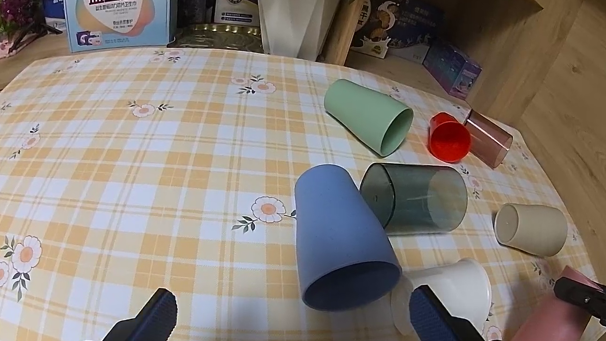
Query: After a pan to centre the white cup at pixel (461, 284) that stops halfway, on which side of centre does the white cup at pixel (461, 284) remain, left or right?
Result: Right
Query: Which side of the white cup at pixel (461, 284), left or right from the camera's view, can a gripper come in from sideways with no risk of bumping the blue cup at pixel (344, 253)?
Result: Right
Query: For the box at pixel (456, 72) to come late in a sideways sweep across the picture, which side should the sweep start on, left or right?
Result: Left
